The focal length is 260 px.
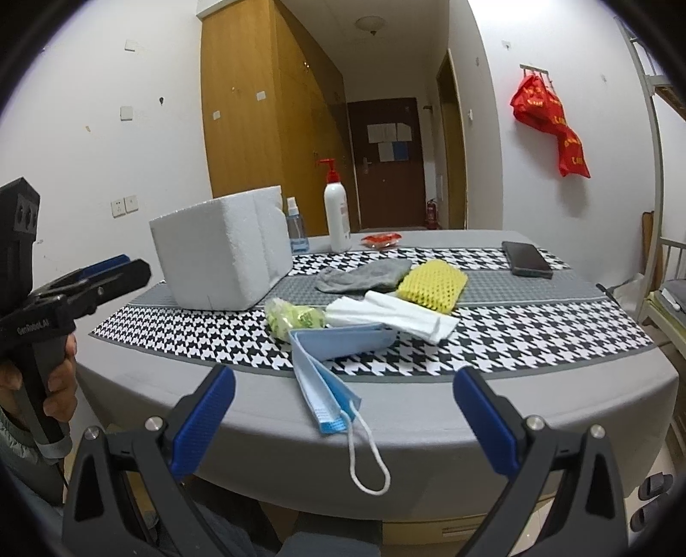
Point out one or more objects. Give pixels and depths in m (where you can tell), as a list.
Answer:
- grey sock (365,274): 0.392 m
- yellow foam net (431,285)
- blue face mask (308,378): 0.192 m
- houndstooth runner (536,339): 0.220 m
- small spray bottle (296,232): 0.586 m
- green plastic packet (294,319): 0.258 m

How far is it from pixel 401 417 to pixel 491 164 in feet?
5.270

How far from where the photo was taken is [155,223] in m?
0.325

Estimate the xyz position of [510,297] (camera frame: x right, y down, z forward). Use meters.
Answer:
(0.224, 0.008, 0.302)

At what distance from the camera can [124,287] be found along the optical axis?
116 mm

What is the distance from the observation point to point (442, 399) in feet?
0.598

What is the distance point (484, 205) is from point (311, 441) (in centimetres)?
180.0

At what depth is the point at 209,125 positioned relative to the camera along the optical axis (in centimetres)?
139.0

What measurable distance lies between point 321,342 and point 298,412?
0.063 metres

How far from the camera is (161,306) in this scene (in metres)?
0.421

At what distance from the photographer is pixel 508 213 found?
1.204 metres

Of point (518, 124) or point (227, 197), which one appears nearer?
point (227, 197)

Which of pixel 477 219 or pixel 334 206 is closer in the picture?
pixel 334 206

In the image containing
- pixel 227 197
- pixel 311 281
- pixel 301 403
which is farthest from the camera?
pixel 311 281

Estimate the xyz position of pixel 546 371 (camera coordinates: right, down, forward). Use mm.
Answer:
(184, 72, 177)

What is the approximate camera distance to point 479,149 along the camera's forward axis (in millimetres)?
1417

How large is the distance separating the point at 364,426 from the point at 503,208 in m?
1.462

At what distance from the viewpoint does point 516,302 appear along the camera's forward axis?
0.949ft
